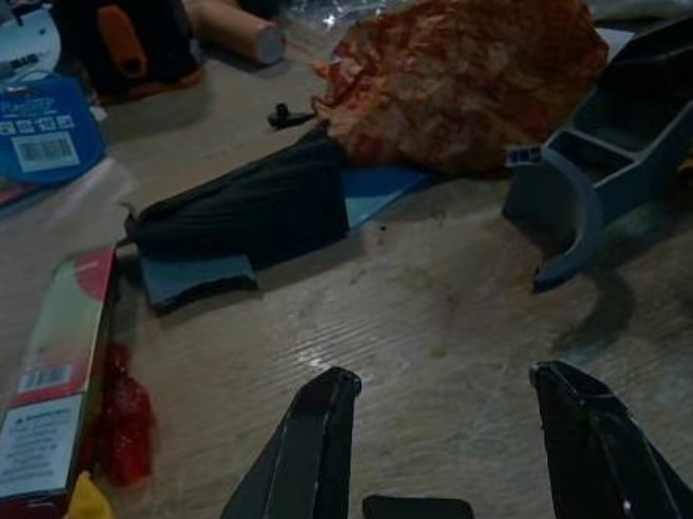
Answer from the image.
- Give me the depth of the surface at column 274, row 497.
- 7.5 cm.
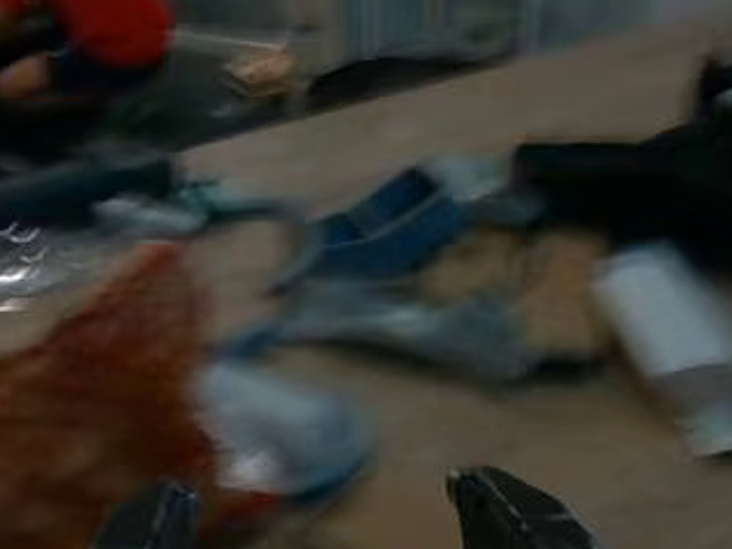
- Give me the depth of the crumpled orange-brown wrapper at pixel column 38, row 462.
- 31.2 cm.
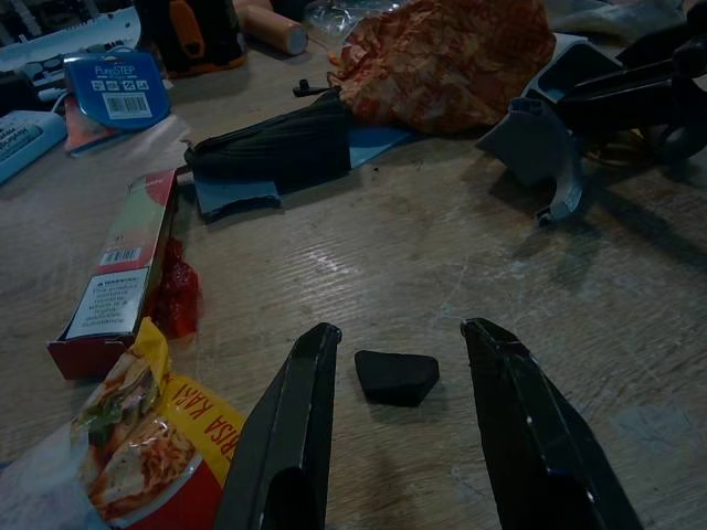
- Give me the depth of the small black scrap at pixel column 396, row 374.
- 17.5 cm.
